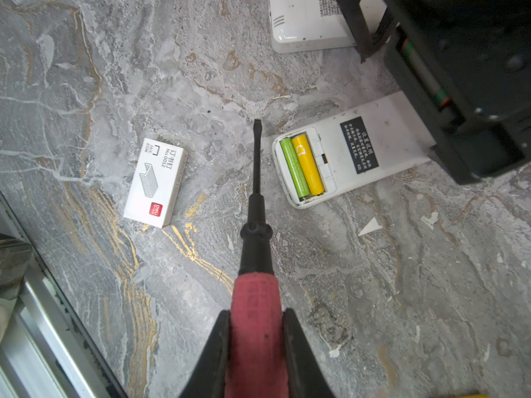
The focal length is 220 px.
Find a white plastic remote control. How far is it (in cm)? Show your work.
Position in the image: (361, 152)
Opposite edges: (339, 113), (366, 184)
Apparent size = √((366 - 339)² + (184 - 113)²) = 76 px
Real size ≈ 5.3 cm
Depth = focal length × real size / apparent size = 220 × 5.3 / 76 = 15.3 cm
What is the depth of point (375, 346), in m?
0.170
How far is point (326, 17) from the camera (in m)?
0.172
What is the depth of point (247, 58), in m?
0.186
